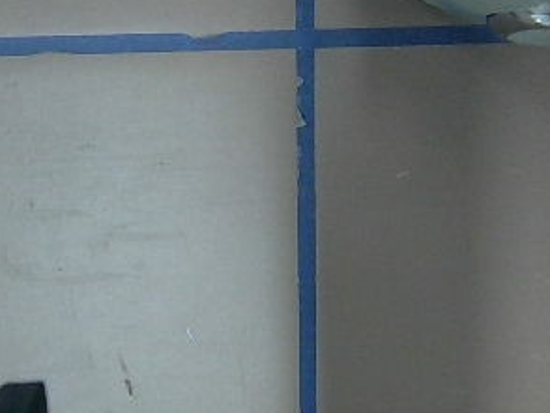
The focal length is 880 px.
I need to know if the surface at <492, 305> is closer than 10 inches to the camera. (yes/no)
no
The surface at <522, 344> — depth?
19.2 inches
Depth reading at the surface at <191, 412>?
19.5 inches
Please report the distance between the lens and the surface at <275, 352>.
19.2 inches
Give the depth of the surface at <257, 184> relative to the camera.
18.4 inches
